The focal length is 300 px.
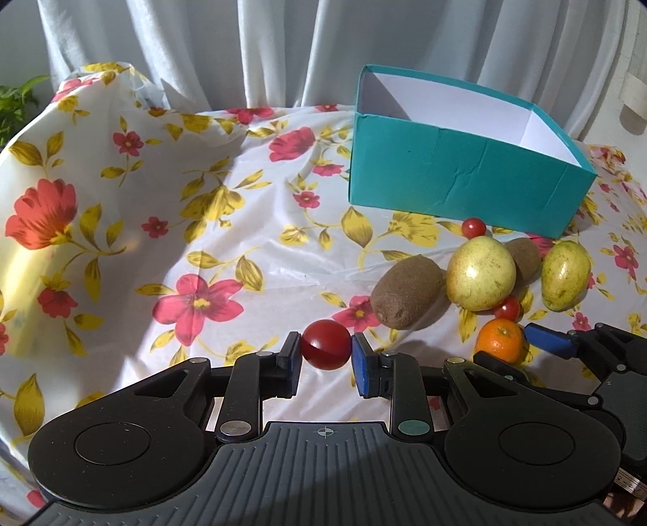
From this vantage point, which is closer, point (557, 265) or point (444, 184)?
point (557, 265)

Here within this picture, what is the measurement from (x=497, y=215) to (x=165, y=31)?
528mm

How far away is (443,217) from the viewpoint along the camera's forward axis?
1.046 feet

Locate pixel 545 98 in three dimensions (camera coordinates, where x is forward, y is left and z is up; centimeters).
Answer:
(46.8, -50.5, 38.5)

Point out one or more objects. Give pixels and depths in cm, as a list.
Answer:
- floral tablecloth (170,227): 30.7 cm
- red cherry tomato (326,350): 13.7 cm

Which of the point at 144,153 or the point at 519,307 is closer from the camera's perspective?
the point at 519,307

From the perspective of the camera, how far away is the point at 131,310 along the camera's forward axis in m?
0.239

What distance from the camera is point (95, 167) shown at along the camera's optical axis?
0.248 m

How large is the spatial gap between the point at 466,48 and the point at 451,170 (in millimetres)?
363

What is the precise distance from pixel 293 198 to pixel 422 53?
0.388 m

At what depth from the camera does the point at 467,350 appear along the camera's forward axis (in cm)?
22.3

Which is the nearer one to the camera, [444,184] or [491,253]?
[491,253]

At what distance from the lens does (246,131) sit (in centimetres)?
40.6

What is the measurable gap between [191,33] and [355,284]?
473 mm

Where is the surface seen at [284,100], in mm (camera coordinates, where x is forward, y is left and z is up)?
(462, 69, 286)

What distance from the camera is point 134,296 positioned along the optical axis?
0.249 metres

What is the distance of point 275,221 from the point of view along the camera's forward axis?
30.7 cm

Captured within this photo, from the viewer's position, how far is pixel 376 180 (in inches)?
11.65
